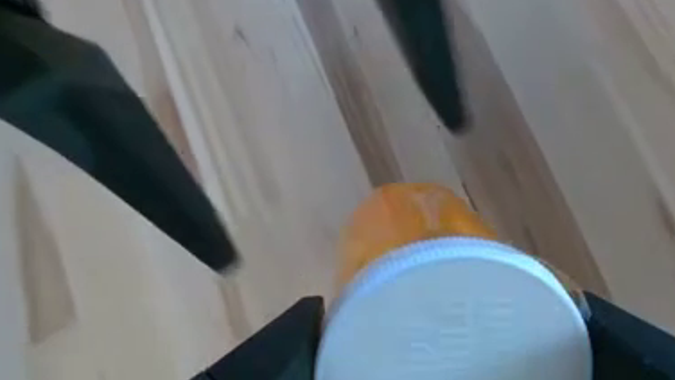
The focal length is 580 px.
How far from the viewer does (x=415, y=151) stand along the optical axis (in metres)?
0.307

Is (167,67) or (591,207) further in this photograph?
(167,67)

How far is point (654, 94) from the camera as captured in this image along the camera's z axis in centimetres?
28.1

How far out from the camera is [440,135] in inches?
12.01

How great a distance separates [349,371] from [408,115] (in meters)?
0.238

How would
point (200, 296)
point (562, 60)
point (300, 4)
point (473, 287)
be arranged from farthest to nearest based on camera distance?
1. point (300, 4)
2. point (200, 296)
3. point (562, 60)
4. point (473, 287)

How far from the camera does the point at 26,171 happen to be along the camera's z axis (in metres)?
0.365

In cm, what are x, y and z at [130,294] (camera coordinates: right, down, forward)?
(-11.4, 5.8, 33.0)

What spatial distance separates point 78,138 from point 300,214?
7.15 inches

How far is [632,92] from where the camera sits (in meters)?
0.284

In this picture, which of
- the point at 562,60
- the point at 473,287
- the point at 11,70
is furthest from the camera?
the point at 562,60

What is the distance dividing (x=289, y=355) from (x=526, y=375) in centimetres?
3.7

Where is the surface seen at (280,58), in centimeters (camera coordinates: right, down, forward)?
(-3.1, -7.4, 33.9)

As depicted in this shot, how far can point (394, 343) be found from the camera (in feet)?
0.283

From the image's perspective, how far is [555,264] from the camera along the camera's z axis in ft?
0.905

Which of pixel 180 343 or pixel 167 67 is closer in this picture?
pixel 180 343

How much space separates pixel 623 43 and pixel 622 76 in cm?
1.8

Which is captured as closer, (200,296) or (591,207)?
(591,207)

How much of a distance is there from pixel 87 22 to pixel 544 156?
28.6 cm

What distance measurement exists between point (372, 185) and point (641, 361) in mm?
239

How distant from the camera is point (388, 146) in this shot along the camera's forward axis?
1.022ft

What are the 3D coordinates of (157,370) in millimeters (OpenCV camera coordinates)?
(-96, 97, 317)

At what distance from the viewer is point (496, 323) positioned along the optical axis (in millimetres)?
85
